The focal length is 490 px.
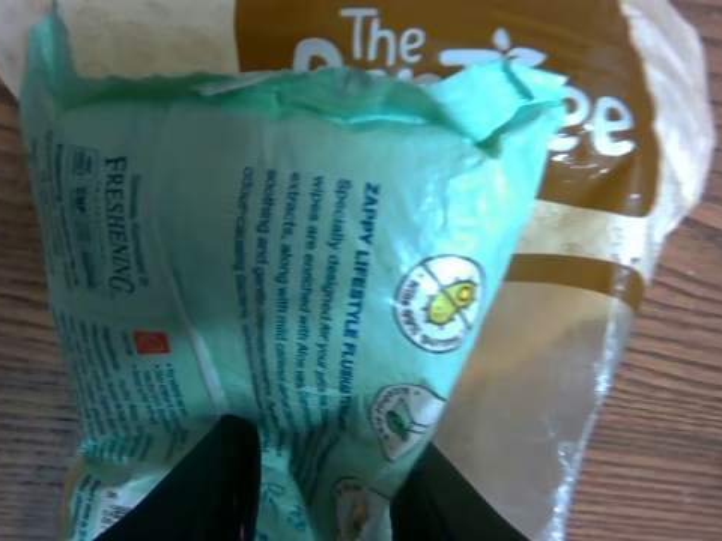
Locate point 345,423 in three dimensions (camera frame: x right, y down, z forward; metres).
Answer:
(-0.003, 0.025, 0.079)

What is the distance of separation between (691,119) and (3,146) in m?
0.18

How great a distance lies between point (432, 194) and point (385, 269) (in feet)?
0.04

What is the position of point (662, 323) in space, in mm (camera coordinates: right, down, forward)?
(92, 16, 157)

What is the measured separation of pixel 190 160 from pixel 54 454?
0.10 meters

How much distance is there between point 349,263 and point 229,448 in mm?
36

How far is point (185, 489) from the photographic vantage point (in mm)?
64

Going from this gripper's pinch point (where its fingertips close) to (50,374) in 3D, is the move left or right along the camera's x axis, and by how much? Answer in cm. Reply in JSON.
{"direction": "left", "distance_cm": 6.8}

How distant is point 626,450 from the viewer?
0.17m

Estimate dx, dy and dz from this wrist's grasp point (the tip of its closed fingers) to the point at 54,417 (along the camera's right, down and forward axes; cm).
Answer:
(-6.8, 0.3, 2.2)

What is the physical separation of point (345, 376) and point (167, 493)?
1.20 inches

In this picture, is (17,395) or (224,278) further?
(17,395)

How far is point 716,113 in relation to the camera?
144 mm

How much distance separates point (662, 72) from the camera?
140mm

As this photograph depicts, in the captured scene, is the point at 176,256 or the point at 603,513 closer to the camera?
the point at 176,256

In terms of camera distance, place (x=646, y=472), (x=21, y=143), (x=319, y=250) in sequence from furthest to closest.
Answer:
(x=646, y=472) > (x=21, y=143) > (x=319, y=250)

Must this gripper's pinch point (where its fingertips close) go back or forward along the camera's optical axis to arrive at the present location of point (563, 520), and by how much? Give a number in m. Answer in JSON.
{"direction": "forward", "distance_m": 0.071}

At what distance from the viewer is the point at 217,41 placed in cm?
10.8

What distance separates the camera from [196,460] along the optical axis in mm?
72

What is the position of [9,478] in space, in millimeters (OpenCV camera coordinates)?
(-90, 54, 117)

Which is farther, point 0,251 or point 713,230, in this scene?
point 713,230

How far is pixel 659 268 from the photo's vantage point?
152mm

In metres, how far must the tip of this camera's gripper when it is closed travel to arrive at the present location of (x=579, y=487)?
0.11

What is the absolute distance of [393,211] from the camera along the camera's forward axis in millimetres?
72

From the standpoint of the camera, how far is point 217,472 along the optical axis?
0.228ft

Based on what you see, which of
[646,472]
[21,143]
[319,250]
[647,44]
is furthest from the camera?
[646,472]

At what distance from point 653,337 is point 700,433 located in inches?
1.75
